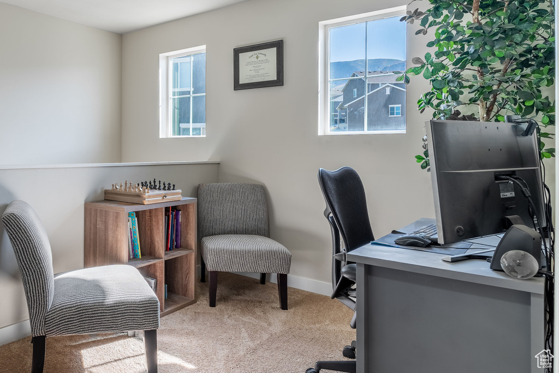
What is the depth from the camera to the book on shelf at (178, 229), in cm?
280.9
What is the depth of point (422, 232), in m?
1.718
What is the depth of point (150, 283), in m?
2.478
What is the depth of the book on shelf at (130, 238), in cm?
248.2
